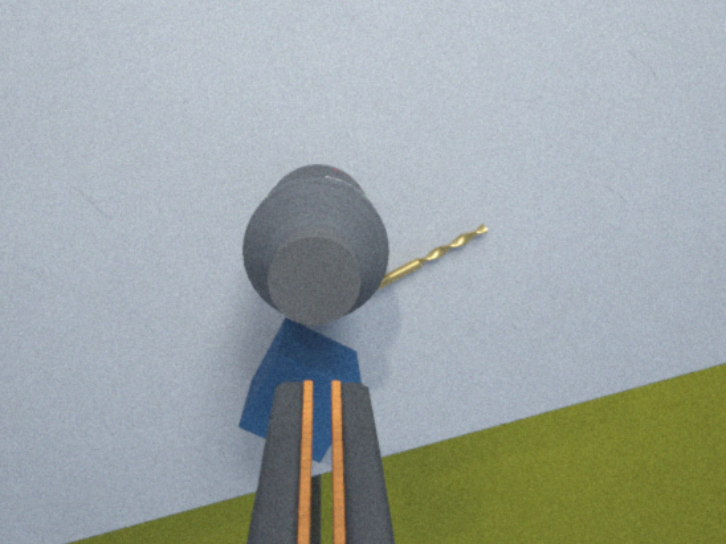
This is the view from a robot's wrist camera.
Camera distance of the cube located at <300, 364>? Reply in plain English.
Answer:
Estimated at 9.2 inches.
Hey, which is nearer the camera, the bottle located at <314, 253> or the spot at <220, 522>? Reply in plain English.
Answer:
The bottle located at <314, 253>.
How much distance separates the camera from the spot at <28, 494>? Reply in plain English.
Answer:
11.8 inches, roughly.
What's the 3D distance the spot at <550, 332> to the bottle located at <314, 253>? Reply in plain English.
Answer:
approx 7.9 inches
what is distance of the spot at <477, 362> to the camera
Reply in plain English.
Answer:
About 11.7 inches.
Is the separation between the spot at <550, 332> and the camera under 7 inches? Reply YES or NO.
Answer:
NO
